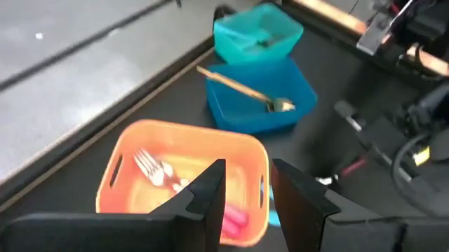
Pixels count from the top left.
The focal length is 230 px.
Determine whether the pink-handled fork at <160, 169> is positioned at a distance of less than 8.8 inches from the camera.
No
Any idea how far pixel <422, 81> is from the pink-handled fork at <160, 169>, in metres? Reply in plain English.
The estimated distance from the pink-handled fork at <160, 169> to pixel <422, 81> is 0.665 metres.
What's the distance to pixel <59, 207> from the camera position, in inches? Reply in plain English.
Pixel <59, 207> sits 12.7 inches from the camera.
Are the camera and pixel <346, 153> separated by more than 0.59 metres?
No
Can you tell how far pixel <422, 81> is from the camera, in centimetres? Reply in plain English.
Seen from the camera, pixel <422, 81> lies at a depth of 57.1 centimetres.
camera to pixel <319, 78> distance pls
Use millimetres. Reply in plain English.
Pixel <319, 78> is at a depth of 542 millimetres.
